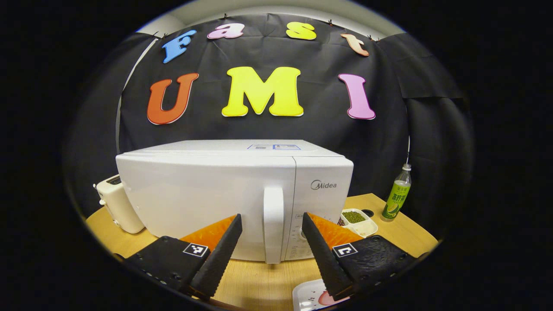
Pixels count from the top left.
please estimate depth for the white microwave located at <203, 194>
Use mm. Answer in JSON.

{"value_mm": 148}

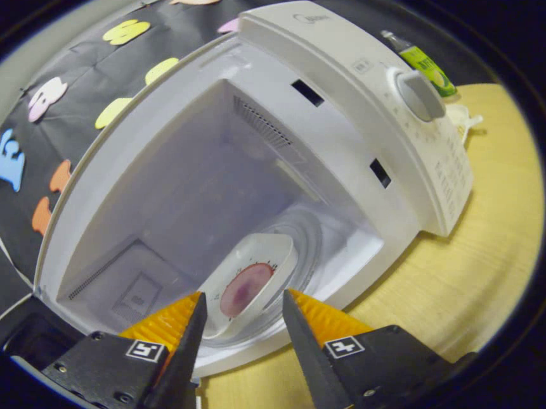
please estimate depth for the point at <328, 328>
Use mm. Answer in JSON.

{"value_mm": 87}

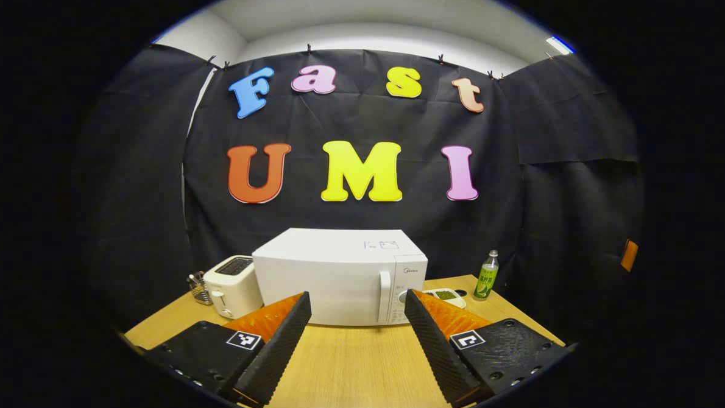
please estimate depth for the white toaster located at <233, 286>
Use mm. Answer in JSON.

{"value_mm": 354}

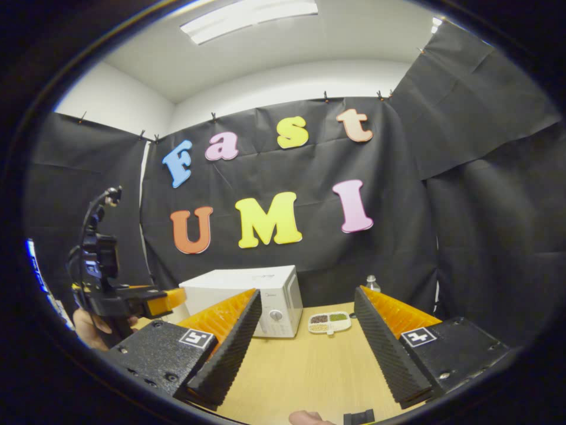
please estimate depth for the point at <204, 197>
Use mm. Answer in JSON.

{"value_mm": 1041}

